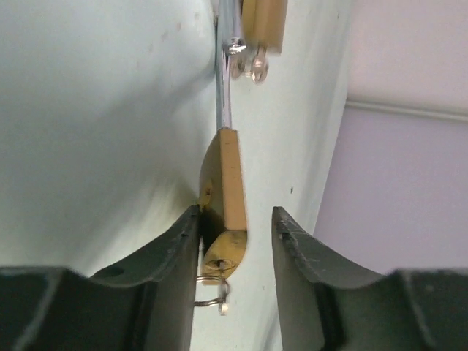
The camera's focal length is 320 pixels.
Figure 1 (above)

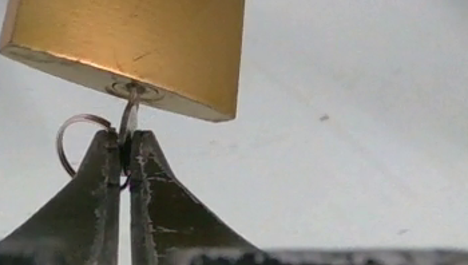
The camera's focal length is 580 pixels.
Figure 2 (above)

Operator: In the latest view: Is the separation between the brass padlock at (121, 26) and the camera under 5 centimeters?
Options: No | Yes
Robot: No
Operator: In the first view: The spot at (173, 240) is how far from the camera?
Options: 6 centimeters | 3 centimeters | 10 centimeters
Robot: 10 centimeters
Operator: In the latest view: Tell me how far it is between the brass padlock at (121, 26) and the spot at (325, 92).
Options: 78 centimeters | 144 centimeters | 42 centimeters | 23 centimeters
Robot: 23 centimeters
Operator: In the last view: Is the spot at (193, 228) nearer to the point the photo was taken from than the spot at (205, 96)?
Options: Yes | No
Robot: Yes
